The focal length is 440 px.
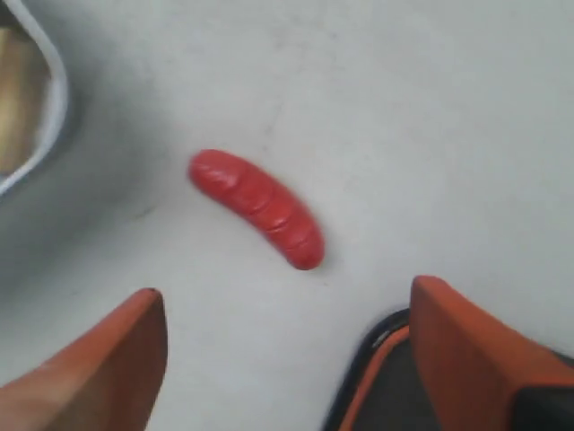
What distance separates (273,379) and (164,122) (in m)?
0.165

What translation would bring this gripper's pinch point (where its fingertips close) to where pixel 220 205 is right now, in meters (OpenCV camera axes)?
(-0.040, -0.029, 0.135)

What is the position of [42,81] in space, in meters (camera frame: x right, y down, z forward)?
(-0.119, -0.056, 0.218)

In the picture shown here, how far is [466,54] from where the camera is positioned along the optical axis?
10.53 inches

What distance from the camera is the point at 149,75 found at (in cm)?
24.4

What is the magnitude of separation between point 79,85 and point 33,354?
15.0cm

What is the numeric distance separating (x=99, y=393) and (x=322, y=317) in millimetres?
201

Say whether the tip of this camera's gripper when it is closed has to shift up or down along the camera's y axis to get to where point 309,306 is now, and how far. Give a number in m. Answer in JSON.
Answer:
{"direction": "down", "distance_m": 0.033}

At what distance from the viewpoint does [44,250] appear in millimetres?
244

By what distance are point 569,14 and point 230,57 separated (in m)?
0.209

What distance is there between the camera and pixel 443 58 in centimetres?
26.6

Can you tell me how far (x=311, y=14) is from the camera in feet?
0.831

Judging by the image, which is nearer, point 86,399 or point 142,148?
point 86,399

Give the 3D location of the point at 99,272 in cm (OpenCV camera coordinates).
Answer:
(-10.5, 4.2, 24.9)

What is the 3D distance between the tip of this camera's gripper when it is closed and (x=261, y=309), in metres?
0.149

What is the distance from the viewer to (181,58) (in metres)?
0.246

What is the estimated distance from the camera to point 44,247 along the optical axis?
0.799ft

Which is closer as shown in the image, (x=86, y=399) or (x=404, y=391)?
(x=86, y=399)

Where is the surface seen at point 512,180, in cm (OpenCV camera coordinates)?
(14.2, -1.0, 27.9)

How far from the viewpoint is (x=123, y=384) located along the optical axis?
0.092 m

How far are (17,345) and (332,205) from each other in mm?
193

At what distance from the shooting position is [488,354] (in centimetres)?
8.0

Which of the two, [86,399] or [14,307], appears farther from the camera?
[14,307]

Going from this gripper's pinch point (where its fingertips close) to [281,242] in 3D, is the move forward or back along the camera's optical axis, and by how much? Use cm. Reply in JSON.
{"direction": "forward", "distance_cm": 11.9}

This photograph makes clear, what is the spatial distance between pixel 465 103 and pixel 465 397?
0.218 meters
